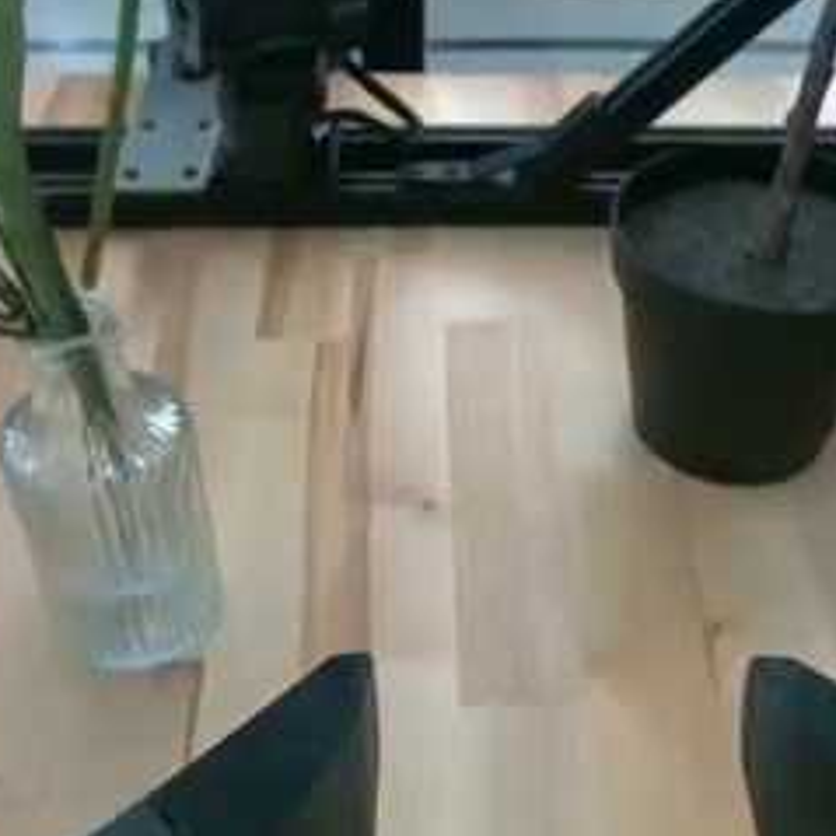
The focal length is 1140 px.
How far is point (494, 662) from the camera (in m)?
0.40
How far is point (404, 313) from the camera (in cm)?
53.8
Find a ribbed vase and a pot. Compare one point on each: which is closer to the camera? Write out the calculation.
Ribbed vase: pixel (110, 515), depth ≈ 34.3 cm
Pot: pixel (767, 309), depth ≈ 39.4 cm
Depths: 34.3 < 39.4
Closer: ribbed vase
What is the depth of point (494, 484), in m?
0.46
